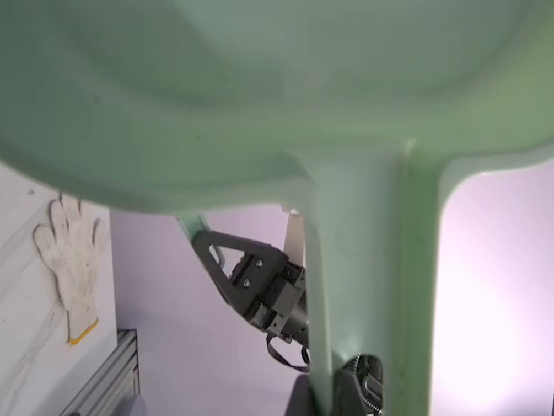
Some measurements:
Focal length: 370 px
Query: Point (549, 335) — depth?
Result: Close to 30.4 in.
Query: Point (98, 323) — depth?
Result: Close to 26.6 in.
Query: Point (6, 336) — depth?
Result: Close to 19.0 in.
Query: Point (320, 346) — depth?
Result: Close to 3.2 in.
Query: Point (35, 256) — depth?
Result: Close to 20.6 in.
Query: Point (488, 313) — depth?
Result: Close to 30.5 in.
